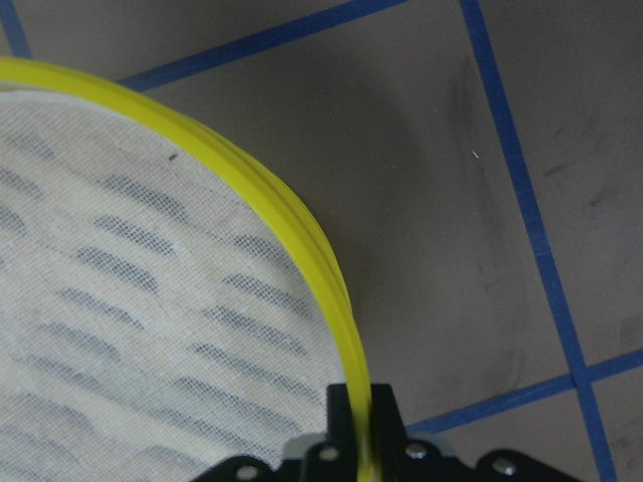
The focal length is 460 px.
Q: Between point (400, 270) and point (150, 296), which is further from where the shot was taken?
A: point (400, 270)
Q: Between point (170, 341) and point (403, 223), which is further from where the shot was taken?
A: point (403, 223)
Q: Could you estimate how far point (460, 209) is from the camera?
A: 0.262 m
